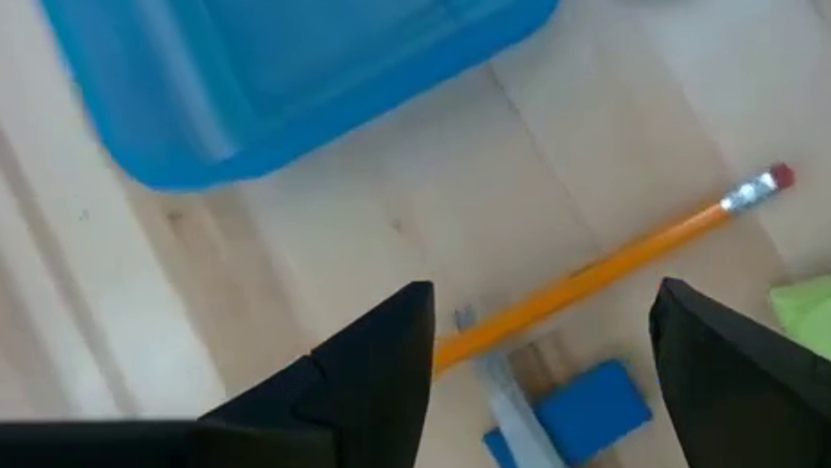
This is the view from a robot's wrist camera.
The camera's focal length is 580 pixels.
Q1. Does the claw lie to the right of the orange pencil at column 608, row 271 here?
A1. No

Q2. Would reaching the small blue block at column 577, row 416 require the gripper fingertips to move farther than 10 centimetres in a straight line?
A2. No

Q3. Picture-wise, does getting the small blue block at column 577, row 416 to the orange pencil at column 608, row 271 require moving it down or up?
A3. Up

